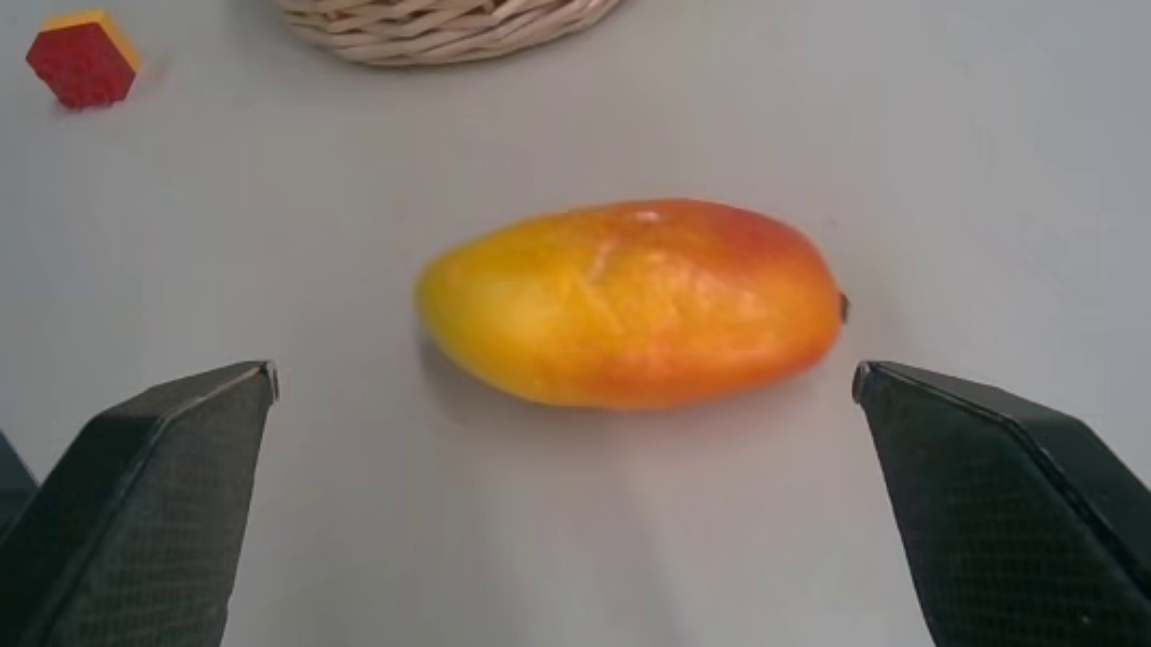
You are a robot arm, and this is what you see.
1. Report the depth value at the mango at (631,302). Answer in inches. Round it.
The camera is 8 inches from the mango at (631,302).
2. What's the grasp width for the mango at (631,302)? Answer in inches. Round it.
Approximately 2 inches.
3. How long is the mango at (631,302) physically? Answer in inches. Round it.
That's around 4 inches.
